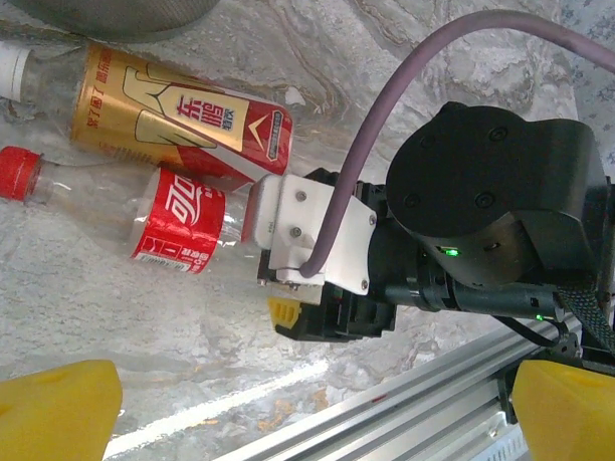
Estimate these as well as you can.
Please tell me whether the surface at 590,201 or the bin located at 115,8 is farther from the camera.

the bin located at 115,8

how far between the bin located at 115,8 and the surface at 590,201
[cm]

28.6cm

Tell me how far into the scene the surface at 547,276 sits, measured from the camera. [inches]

6.3in

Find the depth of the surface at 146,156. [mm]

255mm

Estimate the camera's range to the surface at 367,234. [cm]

23.6cm

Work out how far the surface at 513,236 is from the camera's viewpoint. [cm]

13.8cm

